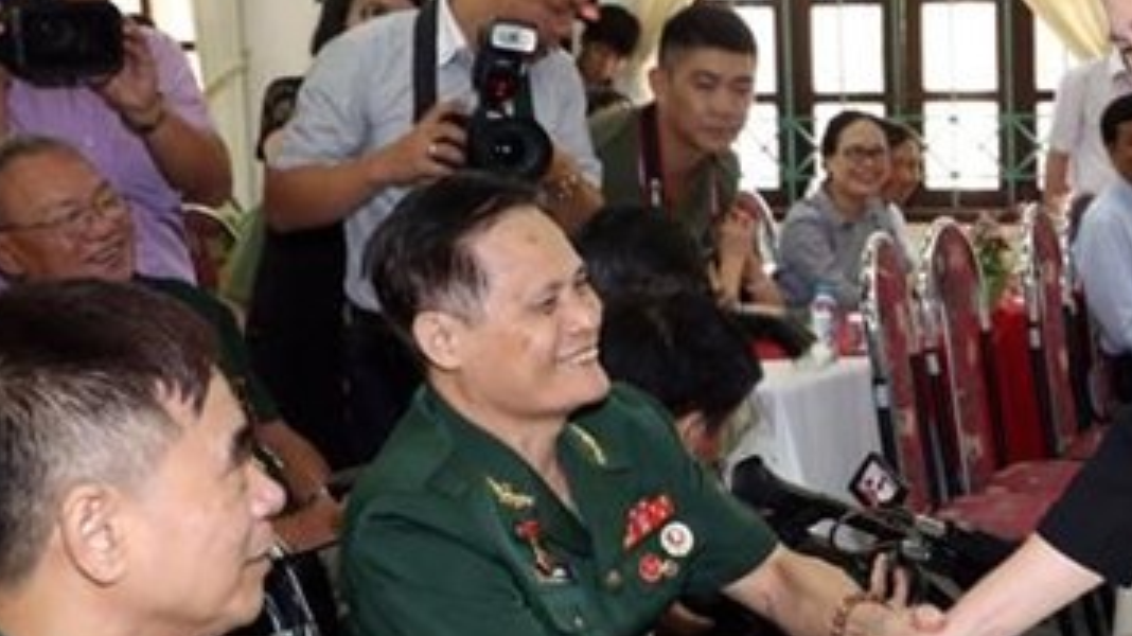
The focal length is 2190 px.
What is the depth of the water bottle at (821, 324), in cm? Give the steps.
Endpoints: (821, 293), (825, 363)
Physical size ≈ 15.4 cm
Size in pixels = √((825 − 821)² + (363 − 293)²) = 70 px
Depth = focal length × physical size / size in pixels = 2190 × 15.4 / 70 = 481.8 cm
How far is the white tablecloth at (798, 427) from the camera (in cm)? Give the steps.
Endpoints: (740, 445), (880, 444)
Physical size ≈ 26.9 cm
Size in pixels = √((880 − 740)² + (445 − 444)²) = 140 px
Depth = focal length × physical size / size in pixels = 2190 × 26.9 / 140 = 420.8 cm
